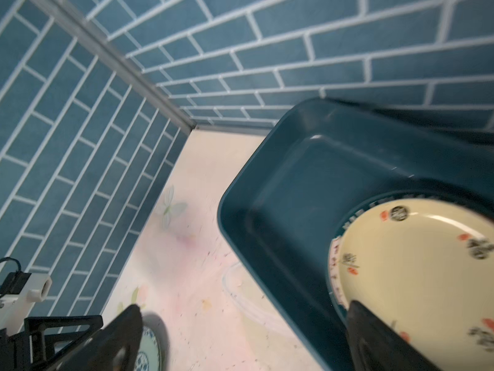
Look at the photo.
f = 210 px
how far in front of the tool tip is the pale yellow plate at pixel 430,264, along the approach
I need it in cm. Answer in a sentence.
The fingertips would draw level with the pale yellow plate at pixel 430,264 after a forward move of 10.5cm.
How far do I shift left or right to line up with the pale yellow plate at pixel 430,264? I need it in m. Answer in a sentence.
The lateral shift required before the jaws line up with the pale yellow plate at pixel 430,264 is 0.203m right.
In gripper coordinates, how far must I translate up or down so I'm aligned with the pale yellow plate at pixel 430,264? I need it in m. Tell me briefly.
Go 0.075m down.
